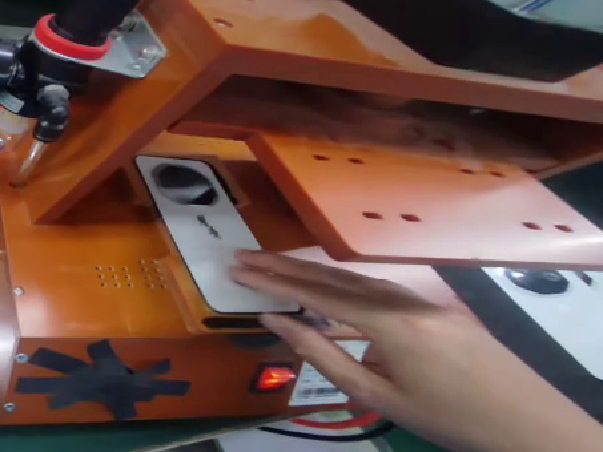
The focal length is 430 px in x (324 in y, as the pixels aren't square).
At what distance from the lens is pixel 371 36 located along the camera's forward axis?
0.813ft

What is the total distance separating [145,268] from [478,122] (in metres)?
0.23

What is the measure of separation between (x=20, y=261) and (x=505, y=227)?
0.745 feet

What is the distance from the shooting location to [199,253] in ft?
1.17

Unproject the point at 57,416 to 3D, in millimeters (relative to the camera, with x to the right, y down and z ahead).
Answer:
(-120, 166, 275)

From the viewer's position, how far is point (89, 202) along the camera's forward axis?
32.9 cm

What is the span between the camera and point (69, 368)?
263 millimetres

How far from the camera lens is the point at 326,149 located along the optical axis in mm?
267

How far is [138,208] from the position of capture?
35.9cm

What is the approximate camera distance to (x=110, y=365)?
11.08 inches

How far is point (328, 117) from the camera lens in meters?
0.29

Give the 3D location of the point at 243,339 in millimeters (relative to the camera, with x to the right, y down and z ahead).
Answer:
(-26, 100, 349)

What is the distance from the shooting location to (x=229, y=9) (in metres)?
0.20

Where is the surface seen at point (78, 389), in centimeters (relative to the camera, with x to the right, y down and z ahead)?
(-10.6, 14.0, 27.3)
